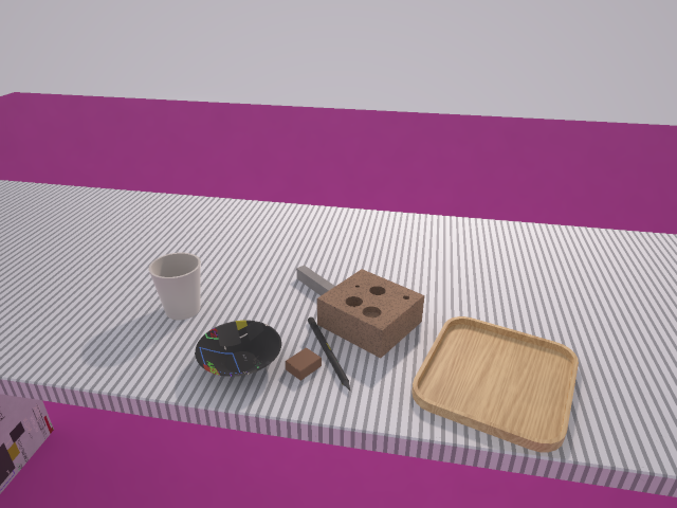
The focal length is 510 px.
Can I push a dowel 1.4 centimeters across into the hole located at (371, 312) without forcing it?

Yes.

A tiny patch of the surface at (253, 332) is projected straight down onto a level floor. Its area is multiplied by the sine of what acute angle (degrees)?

51 degrees.

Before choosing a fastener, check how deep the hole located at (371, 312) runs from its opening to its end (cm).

0.9 centimeters.

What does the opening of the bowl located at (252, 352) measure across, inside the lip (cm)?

9.9 centimeters.

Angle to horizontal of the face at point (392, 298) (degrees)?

0 degrees.

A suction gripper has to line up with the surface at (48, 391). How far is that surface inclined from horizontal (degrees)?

88 degrees.

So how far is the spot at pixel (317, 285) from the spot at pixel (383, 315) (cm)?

14.6 centimeters.

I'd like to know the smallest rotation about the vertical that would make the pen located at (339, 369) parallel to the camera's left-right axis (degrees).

69 degrees.

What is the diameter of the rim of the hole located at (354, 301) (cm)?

2.3 centimeters.

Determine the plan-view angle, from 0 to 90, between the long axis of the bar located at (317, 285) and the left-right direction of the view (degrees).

50 degrees.

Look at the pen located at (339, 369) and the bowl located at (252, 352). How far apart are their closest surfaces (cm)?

5.5 centimeters.

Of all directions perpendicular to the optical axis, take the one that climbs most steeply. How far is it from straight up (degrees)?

30 degrees.

